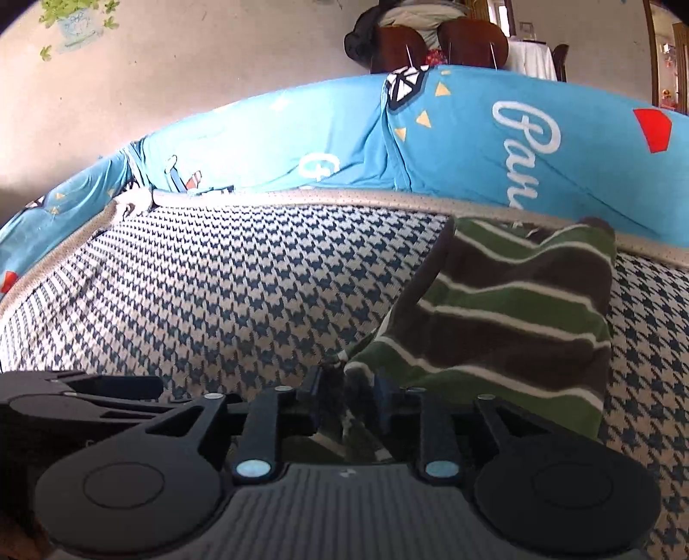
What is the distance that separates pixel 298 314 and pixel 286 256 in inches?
3.67

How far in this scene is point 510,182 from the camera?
1.057ft

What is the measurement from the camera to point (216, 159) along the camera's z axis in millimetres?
544

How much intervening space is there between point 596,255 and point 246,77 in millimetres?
1415

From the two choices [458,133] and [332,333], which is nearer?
[332,333]

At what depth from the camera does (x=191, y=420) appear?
0.245 ft

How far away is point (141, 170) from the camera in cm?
65.1

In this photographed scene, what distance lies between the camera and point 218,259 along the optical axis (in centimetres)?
37.4

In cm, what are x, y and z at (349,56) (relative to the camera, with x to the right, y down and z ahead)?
(1.7, -134.3, 140.7)

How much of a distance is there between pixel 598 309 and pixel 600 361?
4.1 centimetres

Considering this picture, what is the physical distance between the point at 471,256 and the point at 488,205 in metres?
0.138

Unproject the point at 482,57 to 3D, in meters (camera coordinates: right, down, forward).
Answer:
(0.642, -1.147, 1.095)

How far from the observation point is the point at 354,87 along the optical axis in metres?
0.369

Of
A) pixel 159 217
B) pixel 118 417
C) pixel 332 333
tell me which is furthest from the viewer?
pixel 159 217

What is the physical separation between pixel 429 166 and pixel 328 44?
1.508 m

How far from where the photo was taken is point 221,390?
226 mm

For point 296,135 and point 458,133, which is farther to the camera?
point 296,135

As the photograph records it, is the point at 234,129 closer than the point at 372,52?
Yes

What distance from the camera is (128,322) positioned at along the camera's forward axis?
0.316 meters

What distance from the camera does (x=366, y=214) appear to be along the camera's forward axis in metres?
0.384

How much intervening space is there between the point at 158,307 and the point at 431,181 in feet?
1.187

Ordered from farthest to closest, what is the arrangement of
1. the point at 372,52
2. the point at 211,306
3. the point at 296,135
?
the point at 372,52
the point at 296,135
the point at 211,306

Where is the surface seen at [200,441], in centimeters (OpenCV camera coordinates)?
(-3.3, 3.2, 6.2)
